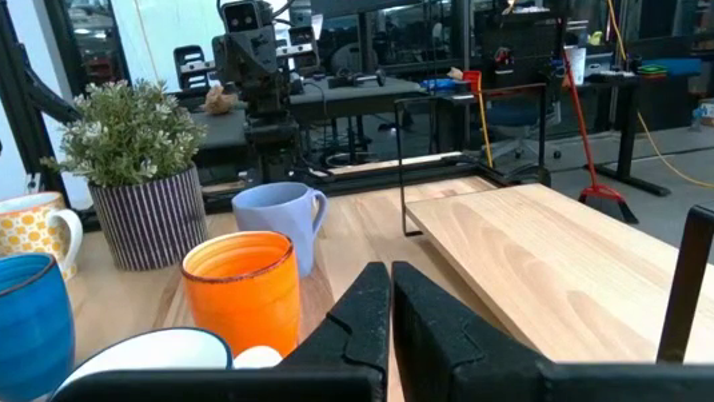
- Is the distance from the camera to the surface at (374,246) smaller than the distance from the camera to the surface at (425,24)?
- yep
- what is distance of the surface at (630,213) to the camera
Answer in a sentence.
- Its depth is about 243.9 centimeters.
- What's the depth to the surface at (678,309)? Tell me briefly.
- Close to 17.2 centimeters.
- What's the z-distance of the surface at (439,27) from the camera? Answer in a sentence.
- The depth is 374.5 centimeters.
- how about the surface at (581,330), is it farther than 20 centimeters from the camera
- yep
- I want to know how far the surface at (381,341) is from the camera. Tell me briefly.
- 6.5 centimeters, roughly.
